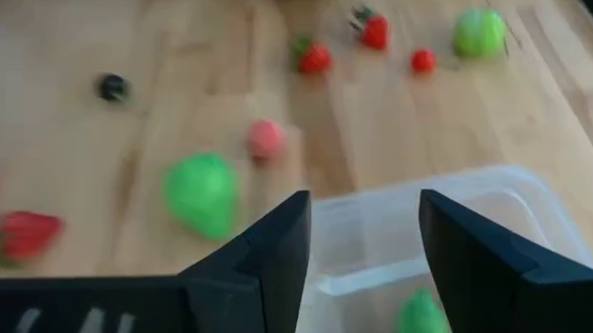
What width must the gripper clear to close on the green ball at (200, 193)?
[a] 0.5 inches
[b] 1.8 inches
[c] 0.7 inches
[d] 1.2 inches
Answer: [b] 1.8 inches
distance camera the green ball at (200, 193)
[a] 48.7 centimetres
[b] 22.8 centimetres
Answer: [b] 22.8 centimetres
